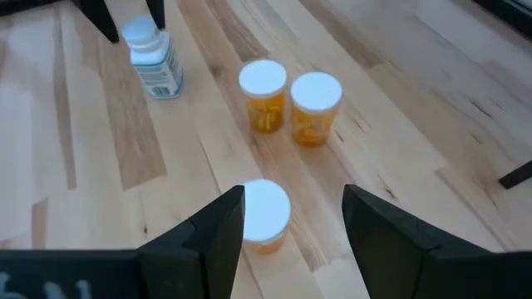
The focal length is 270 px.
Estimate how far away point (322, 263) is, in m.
0.231
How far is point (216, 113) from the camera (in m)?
0.319
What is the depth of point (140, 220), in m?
0.257
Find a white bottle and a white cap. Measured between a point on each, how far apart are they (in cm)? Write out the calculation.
White bottle: at (155, 63), depth ~ 28.7 cm
White cap: at (317, 87), depth ~ 24.3 cm
Gap across the image ~ 16.7 cm
Depth gap = 28.7 - 24.3 = 4.4 cm
Distance = sqrt(gap across the image**2 + depth gap**2) = sqrt(16.7**2 + 4.4**2) = 17.3 cm
